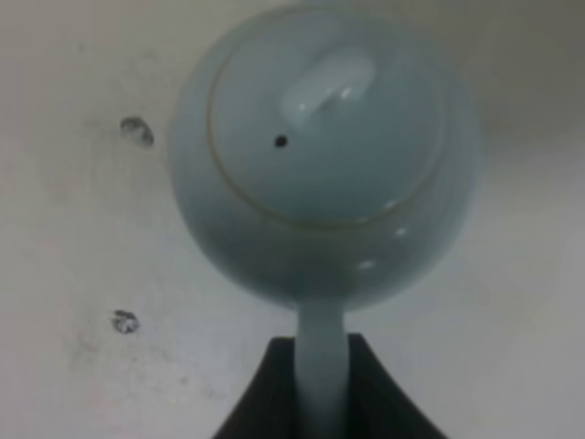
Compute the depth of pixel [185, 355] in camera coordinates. roughly 8.3 in
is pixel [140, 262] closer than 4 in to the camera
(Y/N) N
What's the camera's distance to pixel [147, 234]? roughly 8.0 in
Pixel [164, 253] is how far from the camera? roughly 8.0 in
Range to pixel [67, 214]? roughly 8.0 in
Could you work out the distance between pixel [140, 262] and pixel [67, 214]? roughly 1.2 in
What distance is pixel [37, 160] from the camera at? roughly 7.9 in
